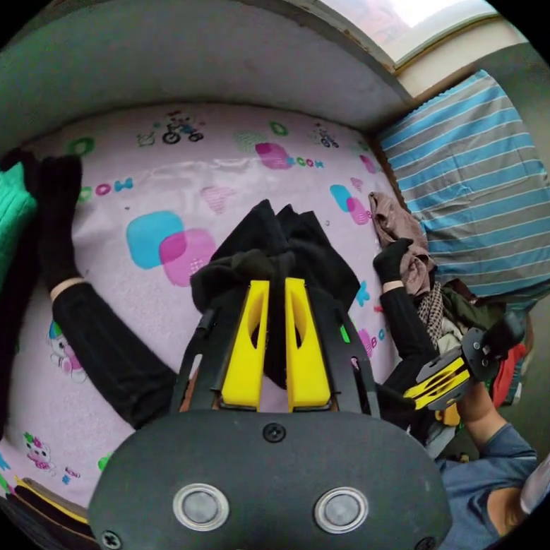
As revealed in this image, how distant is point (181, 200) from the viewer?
0.462 m

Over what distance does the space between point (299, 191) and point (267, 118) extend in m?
0.396

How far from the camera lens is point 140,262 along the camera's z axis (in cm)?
38.8

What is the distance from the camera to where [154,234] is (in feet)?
1.361

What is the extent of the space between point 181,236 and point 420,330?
2.735 ft

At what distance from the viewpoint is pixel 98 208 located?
0.353m

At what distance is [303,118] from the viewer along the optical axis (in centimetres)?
83.6

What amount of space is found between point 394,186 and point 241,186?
1088 mm

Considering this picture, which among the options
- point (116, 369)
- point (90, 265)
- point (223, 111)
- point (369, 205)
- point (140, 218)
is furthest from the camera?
point (369, 205)

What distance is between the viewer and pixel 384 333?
2.455 feet

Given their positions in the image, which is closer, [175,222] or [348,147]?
[175,222]

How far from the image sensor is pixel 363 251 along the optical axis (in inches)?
30.74

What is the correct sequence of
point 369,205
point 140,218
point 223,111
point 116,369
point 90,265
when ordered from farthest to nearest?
point 369,205 → point 223,111 → point 140,218 → point 90,265 → point 116,369

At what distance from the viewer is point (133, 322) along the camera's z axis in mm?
355

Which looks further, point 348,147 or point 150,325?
point 348,147

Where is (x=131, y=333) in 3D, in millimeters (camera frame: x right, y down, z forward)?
(-281, 113, 317)

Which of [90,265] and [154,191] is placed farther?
[154,191]

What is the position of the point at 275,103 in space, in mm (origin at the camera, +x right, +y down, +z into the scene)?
(11, -784, 713)

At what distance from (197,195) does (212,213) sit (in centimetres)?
6.9

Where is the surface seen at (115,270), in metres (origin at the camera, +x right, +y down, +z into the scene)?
(-0.355, -0.014, 0.356)

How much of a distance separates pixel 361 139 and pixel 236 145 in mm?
1021

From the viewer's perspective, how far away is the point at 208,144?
53.7cm

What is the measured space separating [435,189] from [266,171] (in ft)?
3.399
